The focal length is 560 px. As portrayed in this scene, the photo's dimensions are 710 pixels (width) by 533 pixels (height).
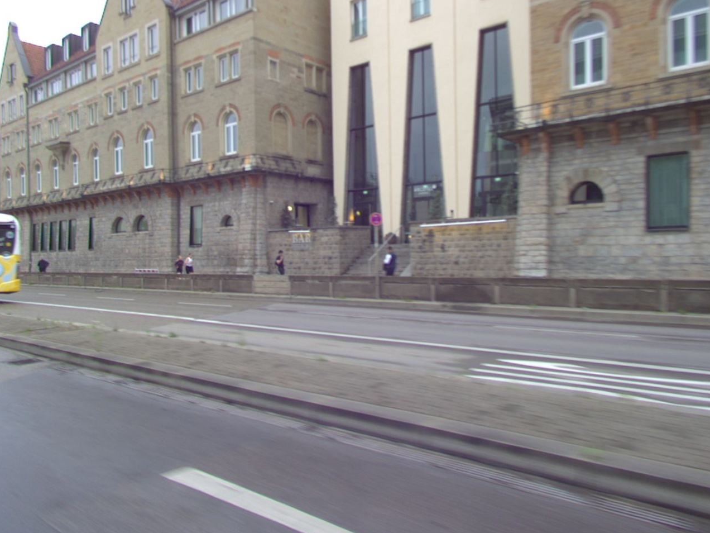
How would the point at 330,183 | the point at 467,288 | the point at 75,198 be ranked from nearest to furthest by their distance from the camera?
1. the point at 467,288
2. the point at 330,183
3. the point at 75,198

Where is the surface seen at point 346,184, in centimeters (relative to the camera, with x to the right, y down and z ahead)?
(-54, -449, 3146)

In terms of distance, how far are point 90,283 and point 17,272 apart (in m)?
12.7

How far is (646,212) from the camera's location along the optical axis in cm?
1808

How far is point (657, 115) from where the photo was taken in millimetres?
17532

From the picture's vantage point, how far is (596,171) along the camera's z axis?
18861mm

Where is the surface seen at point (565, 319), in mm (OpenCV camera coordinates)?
(5435, 1332, 14997)

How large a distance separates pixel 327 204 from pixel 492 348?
23821 millimetres

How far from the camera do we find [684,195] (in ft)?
57.9

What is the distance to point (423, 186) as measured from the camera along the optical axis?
1134 inches

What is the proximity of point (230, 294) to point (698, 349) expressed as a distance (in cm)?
1813

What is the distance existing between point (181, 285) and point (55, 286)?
526 inches

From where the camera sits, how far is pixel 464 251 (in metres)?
22.4

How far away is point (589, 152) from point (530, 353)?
12.1 metres

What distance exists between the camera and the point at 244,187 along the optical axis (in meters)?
28.9

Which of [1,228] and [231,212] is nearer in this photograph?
[1,228]

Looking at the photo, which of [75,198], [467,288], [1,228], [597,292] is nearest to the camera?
[597,292]

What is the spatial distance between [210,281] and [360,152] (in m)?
15.5

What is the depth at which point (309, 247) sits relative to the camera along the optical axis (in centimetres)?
2721

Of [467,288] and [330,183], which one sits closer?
[467,288]

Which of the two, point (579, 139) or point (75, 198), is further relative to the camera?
point (75, 198)

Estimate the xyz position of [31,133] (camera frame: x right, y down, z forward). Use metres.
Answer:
(-27.49, -10.96, 45.02)

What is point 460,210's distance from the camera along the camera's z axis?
27.3 m
